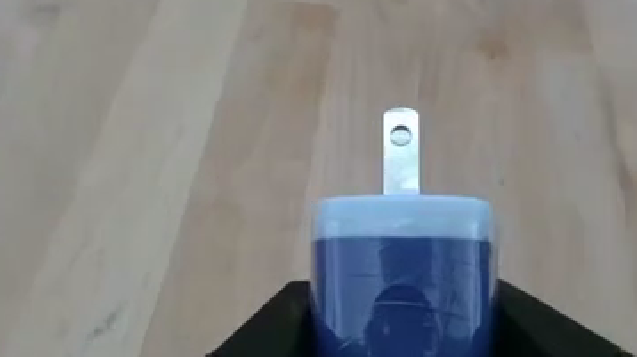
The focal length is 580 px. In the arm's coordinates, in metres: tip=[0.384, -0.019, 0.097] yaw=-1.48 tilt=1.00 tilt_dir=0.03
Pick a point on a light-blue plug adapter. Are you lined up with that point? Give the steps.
Light-blue plug adapter: at (399, 309)
Spot straight below the gripper: (390, 300)
Gap right in the image ≈ -0.003 m
Gap up in the image ≈ -0.013 m
Image right, in the arm's axes = (cos(yaw), sin(yaw)) = (cos(-1.48), sin(-1.48)) = (0.091, -0.996)
Image up, in the arm's axes = (-sin(yaw), cos(yaw)) = (0.996, 0.091)
Move = gap right × image right + gap up × image up = -0.003 × (0.091, -0.996) + (-0.013) × (0.996, 0.091) = (-0.013, 0.002) m
New position = tip + move = (0.384, -0.019) + (-0.013, 0.002) = (0.371, -0.017) m
Length of the move = √((-0.013)² + 0.002²) = 0.013 m
Lined up (within 0.02 m)? 0.013 < 0.02, so yes
